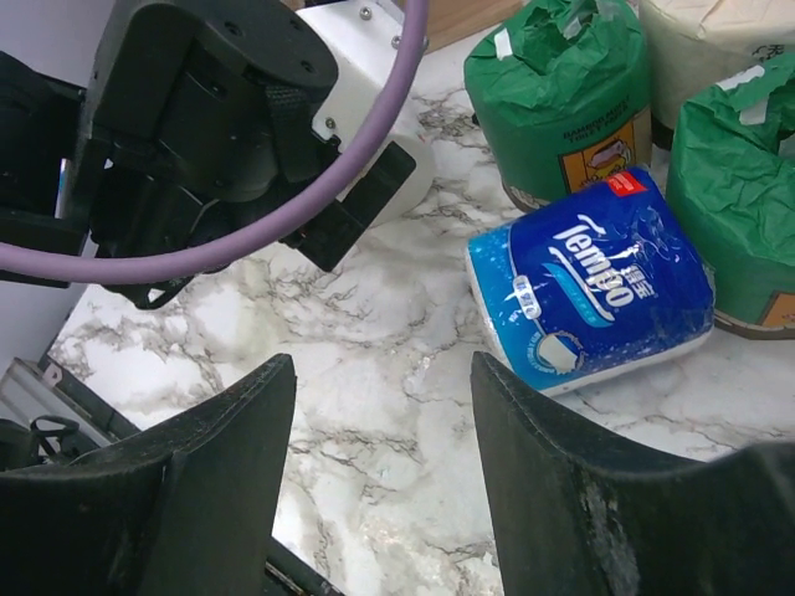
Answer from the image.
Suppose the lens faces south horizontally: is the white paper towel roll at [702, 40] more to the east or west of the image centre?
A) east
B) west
B)
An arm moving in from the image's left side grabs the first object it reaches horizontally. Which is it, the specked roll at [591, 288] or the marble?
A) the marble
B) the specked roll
A)
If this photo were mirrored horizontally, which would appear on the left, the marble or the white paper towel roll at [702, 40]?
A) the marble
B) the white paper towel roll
B)
